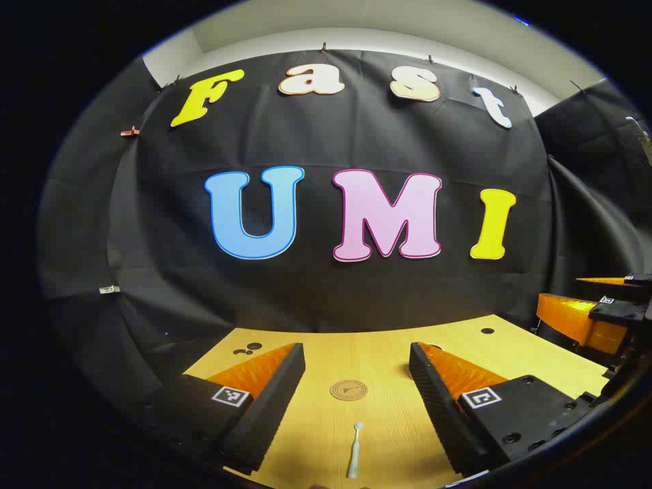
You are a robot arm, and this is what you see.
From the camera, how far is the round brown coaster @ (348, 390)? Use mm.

~395 mm.

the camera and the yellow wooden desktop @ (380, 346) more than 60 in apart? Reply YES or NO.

NO.

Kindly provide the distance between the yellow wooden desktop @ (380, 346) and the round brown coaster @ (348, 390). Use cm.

~24.1 cm.

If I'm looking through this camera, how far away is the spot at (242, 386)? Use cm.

~8.8 cm.

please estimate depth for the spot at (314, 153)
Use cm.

~64.7 cm.

